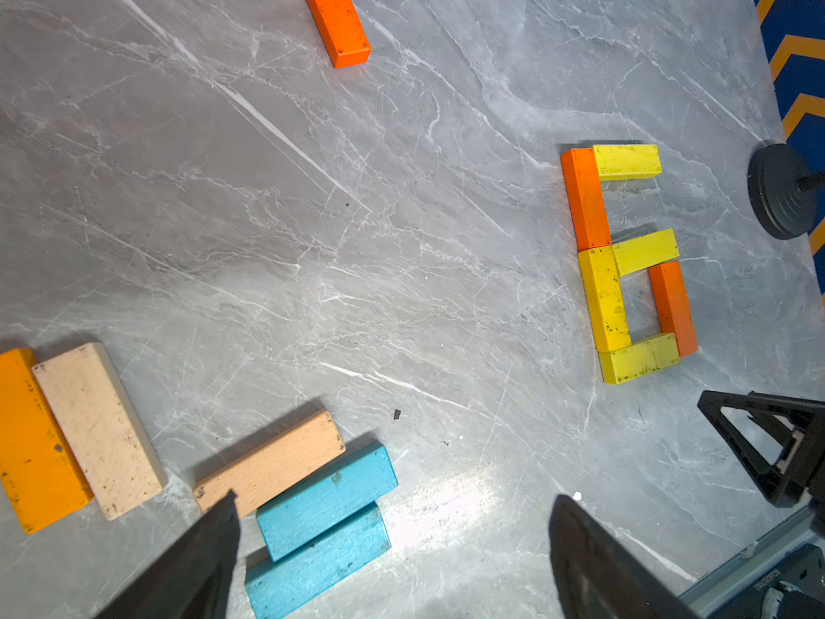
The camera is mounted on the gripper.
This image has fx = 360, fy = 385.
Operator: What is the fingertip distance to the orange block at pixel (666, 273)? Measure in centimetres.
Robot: ~39.2 cm
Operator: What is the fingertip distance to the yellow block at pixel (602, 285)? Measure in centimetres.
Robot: ~31.2 cm
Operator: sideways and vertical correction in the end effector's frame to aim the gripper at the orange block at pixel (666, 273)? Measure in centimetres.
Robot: right by 27.3 cm, then down by 4.2 cm
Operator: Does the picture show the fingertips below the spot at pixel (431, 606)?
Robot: no
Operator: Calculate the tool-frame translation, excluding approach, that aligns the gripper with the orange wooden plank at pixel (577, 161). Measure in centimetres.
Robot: right by 16.9 cm, then up by 5.7 cm
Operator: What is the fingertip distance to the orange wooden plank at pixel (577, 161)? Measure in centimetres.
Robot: ~34.6 cm
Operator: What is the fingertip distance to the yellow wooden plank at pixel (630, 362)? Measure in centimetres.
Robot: ~32.3 cm
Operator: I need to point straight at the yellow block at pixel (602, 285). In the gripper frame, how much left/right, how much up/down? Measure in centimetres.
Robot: right by 19.0 cm, then down by 3.9 cm
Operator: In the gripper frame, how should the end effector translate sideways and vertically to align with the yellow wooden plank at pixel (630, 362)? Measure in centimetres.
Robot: right by 21.8 cm, then down by 10.1 cm
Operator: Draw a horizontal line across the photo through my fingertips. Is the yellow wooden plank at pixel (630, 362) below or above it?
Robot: above
